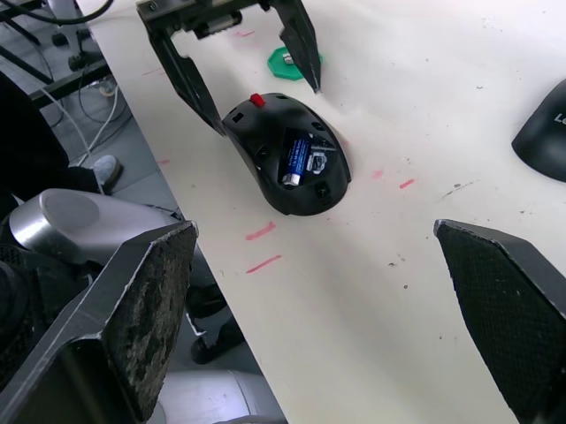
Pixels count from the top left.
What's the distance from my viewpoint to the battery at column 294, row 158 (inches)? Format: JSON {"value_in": 8.4}
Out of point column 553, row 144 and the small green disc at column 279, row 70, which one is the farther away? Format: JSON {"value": "small green disc at column 279, row 70"}
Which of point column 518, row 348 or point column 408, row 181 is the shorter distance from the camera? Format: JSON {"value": "point column 518, row 348"}
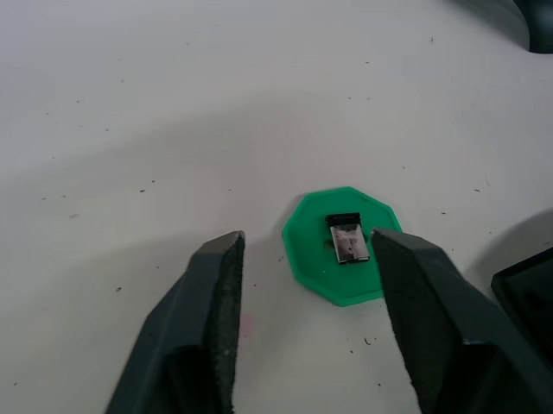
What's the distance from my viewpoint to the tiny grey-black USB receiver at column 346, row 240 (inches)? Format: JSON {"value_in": 5.1}
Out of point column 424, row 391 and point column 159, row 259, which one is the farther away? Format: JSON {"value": "point column 159, row 259"}
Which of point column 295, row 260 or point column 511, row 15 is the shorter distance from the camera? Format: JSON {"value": "point column 295, row 260"}
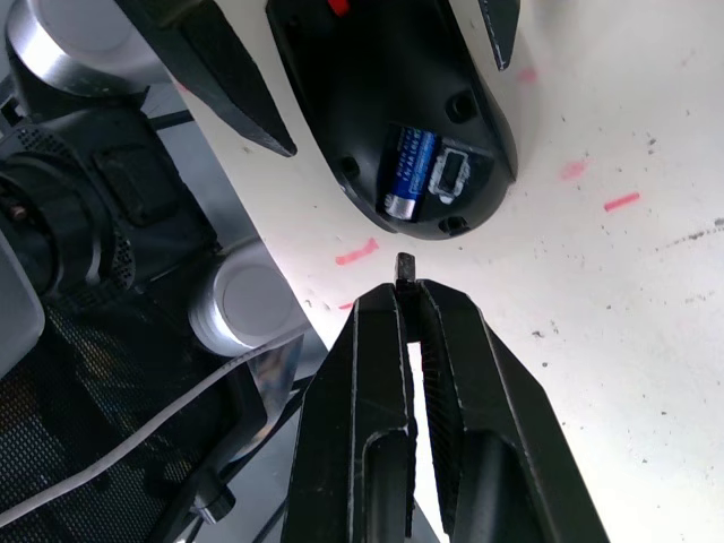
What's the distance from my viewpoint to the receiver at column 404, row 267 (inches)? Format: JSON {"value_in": 3.9}
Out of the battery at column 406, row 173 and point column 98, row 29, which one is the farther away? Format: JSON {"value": "point column 98, row 29"}
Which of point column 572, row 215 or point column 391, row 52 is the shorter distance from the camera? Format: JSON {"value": "point column 391, row 52"}
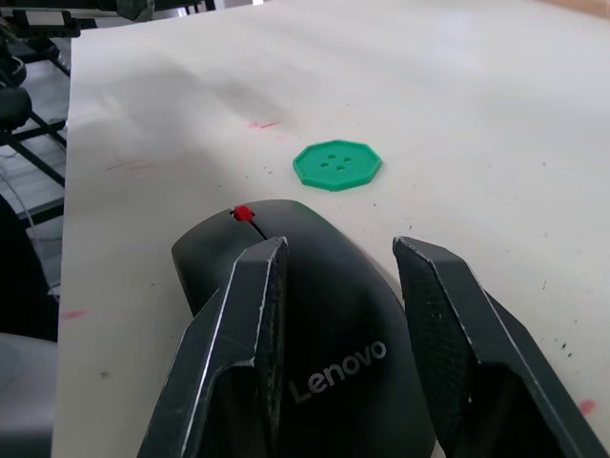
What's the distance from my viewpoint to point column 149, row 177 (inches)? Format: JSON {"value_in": 8.1}
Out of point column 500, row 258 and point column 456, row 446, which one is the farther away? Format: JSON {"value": "point column 500, row 258"}
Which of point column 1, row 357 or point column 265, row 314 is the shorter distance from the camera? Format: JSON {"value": "point column 265, row 314"}
